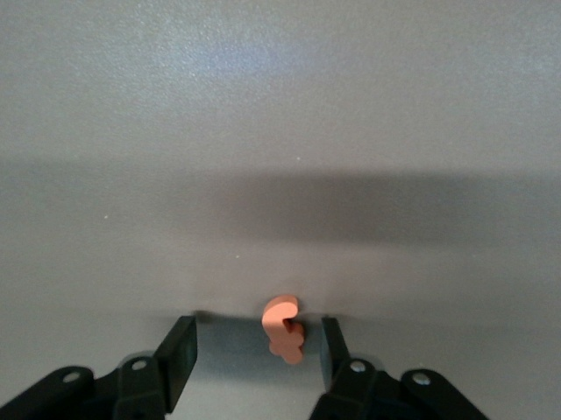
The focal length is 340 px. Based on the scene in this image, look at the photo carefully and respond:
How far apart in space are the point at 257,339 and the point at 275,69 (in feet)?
0.393

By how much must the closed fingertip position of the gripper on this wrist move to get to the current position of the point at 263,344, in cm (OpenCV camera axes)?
(0.2, 0.4, -0.3)

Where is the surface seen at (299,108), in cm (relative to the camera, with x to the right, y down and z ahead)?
(0.7, -4.1, 13.5)

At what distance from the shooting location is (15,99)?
0.140m

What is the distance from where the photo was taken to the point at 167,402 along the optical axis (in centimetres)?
12.0

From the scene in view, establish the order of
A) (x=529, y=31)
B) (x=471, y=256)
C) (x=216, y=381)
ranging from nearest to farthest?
(x=529, y=31) < (x=471, y=256) < (x=216, y=381)

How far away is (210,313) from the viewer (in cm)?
15.9

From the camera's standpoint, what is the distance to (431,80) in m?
0.129

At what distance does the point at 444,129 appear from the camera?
133 mm

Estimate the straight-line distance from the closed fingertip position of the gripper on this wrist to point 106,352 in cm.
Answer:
7.7

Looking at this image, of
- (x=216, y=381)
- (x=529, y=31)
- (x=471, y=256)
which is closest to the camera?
(x=529, y=31)

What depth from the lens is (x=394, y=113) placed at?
0.436ft

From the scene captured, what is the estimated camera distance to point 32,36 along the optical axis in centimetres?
13.4

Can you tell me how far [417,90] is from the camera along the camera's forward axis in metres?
0.131

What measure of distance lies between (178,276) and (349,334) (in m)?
0.083

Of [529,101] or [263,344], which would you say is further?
[263,344]

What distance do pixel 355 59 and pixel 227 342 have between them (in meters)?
0.137

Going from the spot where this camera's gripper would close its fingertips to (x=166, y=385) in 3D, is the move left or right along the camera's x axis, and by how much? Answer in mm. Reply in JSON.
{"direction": "left", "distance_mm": 31}

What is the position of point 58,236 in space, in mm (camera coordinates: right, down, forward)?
(-103, 12, 154)

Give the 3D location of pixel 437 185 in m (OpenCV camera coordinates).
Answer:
(0.064, -0.011, 0.139)

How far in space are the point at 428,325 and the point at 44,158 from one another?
0.608ft

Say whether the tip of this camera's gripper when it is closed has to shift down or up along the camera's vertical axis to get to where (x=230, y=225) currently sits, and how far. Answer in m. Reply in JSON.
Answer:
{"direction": "up", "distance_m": 0.054}

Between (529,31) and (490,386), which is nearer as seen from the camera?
(529,31)

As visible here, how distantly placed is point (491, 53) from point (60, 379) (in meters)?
0.185

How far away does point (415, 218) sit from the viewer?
0.467 feet

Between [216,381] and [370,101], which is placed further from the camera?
[216,381]

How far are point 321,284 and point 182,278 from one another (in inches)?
2.49
